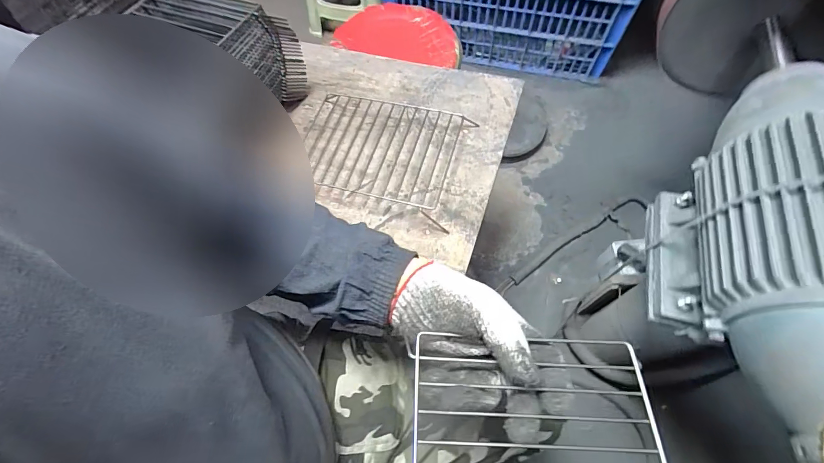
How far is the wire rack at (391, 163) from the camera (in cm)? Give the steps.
Edge pixels: (304, 128), (449, 169)
Actual size: about 24.0 cm
Apparent size = sqrt((449 - 304)^2 + (169 - 128)^2) = 151 px
Focal length: about 380 px
Distance from the camera = focal length * actual size / apparent size = 380 * 24.0 / 151 = 60.4 cm
